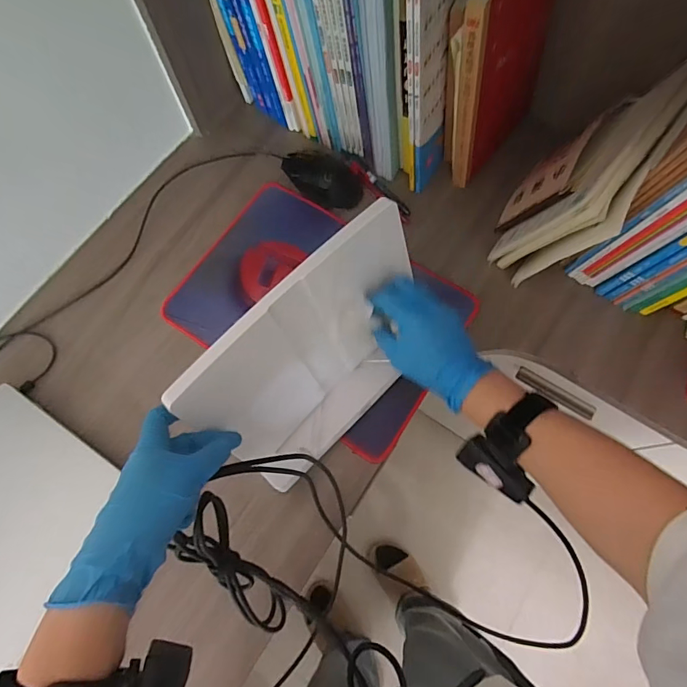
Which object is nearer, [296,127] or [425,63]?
[425,63]

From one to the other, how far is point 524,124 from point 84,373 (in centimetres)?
68.5

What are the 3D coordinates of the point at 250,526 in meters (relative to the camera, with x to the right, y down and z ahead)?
(-0.104, 0.203, 0.498)

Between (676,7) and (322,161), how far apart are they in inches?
16.89

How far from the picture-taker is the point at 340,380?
20.70 inches

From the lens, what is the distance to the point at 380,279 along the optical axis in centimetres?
44.4

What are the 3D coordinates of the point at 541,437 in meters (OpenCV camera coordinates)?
(0.156, 0.074, 0.353)

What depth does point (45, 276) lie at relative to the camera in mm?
600

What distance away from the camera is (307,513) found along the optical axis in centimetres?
51.0

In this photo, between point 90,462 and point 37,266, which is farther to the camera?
point 37,266

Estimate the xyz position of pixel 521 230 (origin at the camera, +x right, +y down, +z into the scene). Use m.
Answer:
(0.215, -0.137, 0.541)

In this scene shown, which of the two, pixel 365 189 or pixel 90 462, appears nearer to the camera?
pixel 90 462

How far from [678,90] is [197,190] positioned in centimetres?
58.1

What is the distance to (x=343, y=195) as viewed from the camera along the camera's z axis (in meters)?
0.606

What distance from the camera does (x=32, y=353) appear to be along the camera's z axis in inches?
22.28

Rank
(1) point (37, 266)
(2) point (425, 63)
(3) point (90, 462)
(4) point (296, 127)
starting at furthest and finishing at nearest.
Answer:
(4) point (296, 127)
(1) point (37, 266)
(3) point (90, 462)
(2) point (425, 63)

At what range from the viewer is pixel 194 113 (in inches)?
25.78

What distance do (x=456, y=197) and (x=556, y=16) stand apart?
238mm

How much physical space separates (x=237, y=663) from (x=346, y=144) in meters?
0.647

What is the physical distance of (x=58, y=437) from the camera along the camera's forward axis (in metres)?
0.525

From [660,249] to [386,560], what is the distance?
3.189ft

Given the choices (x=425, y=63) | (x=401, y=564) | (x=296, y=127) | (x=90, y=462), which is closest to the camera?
(x=425, y=63)

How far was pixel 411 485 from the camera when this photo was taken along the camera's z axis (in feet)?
6.049
